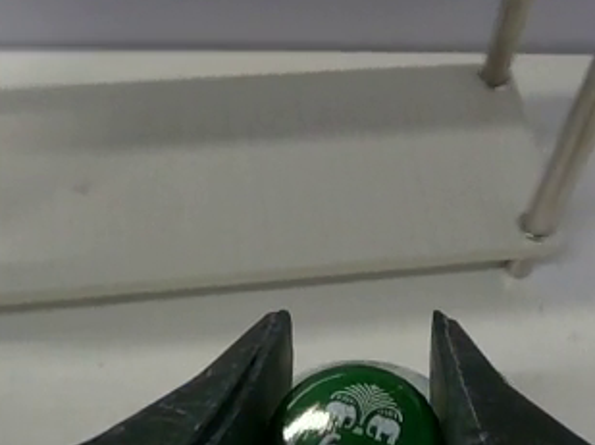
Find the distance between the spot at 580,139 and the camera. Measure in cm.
Somewhere near 48.1 centimeters.
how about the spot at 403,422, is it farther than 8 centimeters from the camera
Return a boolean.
True
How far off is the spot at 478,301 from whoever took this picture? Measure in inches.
It's 24.4 inches away.
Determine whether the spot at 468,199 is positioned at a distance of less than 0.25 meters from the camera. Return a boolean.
False
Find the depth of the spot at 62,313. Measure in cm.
62.2 centimeters.
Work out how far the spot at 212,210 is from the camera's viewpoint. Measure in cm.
59.6 centimeters or so.
